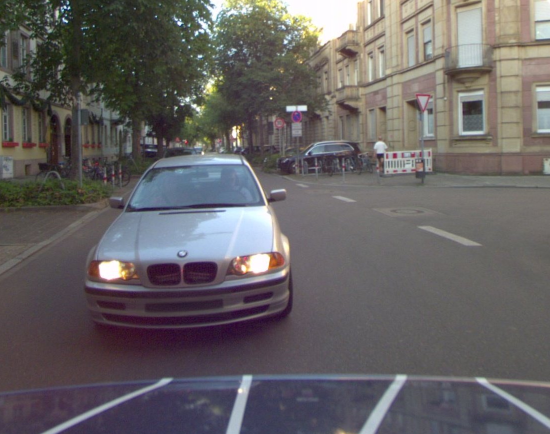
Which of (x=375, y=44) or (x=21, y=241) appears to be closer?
(x=21, y=241)

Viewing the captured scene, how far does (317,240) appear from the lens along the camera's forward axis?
25.7 ft

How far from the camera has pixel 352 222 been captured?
9.47m

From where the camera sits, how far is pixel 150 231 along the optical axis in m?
4.23

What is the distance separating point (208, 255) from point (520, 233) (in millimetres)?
6750

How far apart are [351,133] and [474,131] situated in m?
13.6

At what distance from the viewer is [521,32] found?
56.9ft

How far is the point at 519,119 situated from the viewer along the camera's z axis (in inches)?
703

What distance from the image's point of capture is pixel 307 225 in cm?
911

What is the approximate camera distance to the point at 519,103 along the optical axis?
58.2ft

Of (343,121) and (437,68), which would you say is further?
(343,121)

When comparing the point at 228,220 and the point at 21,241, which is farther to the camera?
the point at 21,241

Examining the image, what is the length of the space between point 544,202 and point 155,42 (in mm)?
11439

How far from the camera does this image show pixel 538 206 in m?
11.5

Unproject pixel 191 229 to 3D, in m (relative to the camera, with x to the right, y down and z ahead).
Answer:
(-0.78, 0.11, 4.28)

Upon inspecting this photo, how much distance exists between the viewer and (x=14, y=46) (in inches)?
822

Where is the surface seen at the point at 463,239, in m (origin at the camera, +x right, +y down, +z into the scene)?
(3.07, 0.33, 7.81)

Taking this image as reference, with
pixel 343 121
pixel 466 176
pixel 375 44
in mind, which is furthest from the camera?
pixel 343 121

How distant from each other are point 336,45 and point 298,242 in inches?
1184

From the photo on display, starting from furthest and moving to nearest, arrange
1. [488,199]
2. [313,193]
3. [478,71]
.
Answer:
[478,71]
[313,193]
[488,199]

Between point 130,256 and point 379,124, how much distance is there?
990 inches

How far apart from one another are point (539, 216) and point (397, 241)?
443 centimetres

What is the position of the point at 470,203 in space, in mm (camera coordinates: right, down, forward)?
(4938, -397, 11983)
